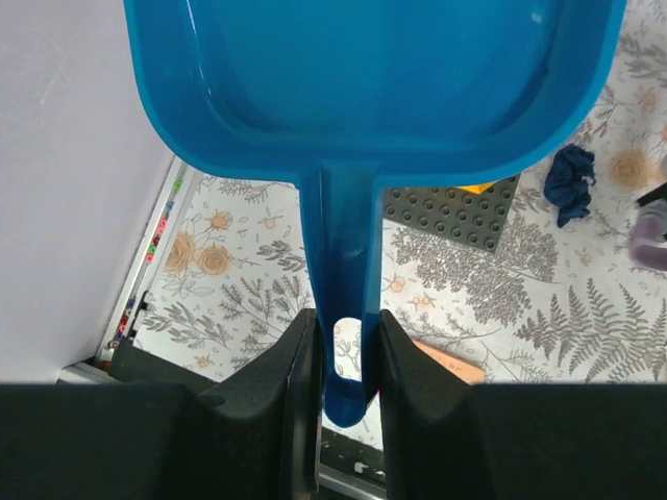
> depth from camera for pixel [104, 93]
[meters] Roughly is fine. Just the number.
0.35
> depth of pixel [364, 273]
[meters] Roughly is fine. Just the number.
0.12
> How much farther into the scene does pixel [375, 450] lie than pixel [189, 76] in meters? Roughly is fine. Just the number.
0.30
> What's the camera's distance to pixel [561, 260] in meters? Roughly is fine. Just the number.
0.41
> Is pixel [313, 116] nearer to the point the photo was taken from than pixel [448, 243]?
yep
